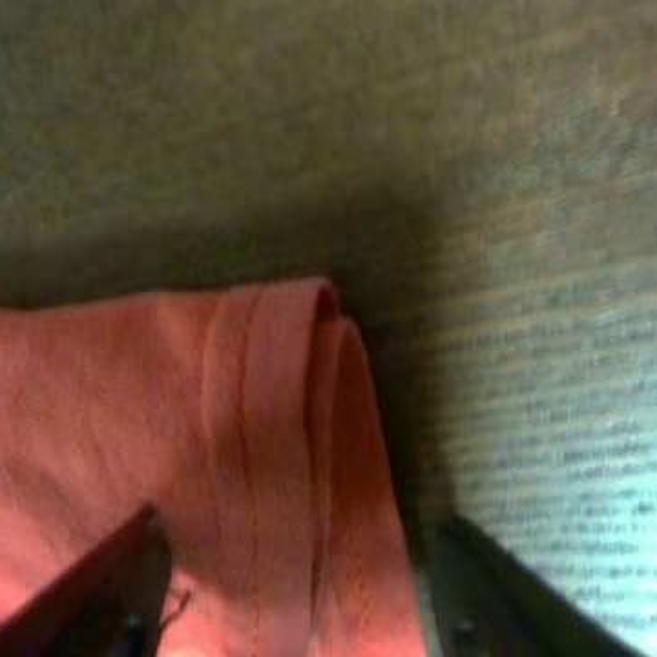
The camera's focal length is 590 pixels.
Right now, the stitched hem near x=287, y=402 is 0.026 m from the gripper tips.
